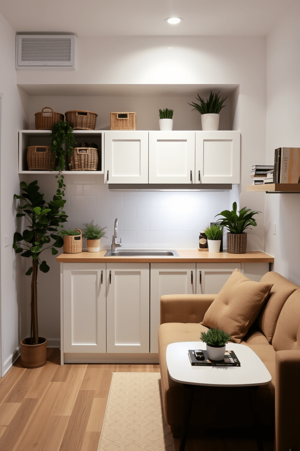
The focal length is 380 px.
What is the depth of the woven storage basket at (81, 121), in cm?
361.5
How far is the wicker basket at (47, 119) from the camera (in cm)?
362.5
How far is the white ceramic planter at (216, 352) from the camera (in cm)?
198.9
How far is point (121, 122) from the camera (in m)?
3.604
